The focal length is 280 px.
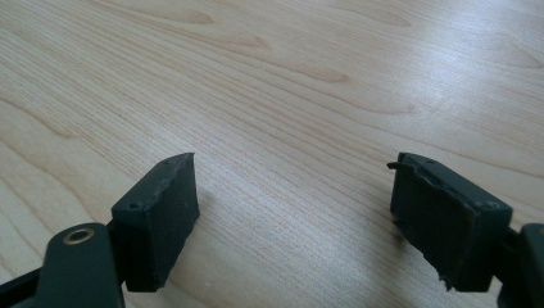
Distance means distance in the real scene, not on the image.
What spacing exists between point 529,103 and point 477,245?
10.8 cm

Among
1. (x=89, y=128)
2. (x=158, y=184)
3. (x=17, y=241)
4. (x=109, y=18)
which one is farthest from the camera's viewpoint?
(x=109, y=18)

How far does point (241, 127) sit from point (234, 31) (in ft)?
0.214

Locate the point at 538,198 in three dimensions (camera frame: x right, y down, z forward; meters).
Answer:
(0.101, 0.017, 0.105)

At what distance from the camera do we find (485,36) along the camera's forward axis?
15.2cm

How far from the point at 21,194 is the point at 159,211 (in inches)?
3.25

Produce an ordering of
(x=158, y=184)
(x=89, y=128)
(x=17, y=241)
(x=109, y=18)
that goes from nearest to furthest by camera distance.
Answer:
(x=158, y=184) < (x=17, y=241) < (x=89, y=128) < (x=109, y=18)

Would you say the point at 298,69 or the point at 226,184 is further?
the point at 298,69

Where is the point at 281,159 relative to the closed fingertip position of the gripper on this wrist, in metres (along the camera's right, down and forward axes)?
(-0.005, -0.004, 0.002)

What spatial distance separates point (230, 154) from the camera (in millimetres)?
116

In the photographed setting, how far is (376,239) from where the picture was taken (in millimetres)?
98

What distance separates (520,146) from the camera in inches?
4.60

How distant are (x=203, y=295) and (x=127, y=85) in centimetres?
10.3

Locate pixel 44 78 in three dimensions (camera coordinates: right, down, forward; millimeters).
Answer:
(-113, -37, 137)

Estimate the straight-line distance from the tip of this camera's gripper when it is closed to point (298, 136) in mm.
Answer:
16

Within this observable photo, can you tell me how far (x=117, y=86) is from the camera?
13.4cm

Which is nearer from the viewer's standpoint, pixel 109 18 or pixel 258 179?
pixel 258 179

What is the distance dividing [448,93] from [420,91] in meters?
0.013

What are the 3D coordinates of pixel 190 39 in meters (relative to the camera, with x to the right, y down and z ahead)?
(-0.044, -0.062, 0.151)

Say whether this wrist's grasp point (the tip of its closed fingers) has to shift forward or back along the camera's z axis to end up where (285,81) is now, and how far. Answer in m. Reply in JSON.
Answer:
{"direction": "forward", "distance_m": 0.023}

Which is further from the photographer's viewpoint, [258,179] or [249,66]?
[249,66]

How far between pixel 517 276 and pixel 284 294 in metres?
0.060

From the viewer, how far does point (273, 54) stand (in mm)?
145

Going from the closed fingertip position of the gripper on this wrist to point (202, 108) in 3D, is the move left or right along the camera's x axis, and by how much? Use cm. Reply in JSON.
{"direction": "left", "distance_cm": 4.1}

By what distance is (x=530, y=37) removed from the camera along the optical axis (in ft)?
0.495

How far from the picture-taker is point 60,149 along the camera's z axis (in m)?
0.117

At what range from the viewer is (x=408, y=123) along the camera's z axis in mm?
123
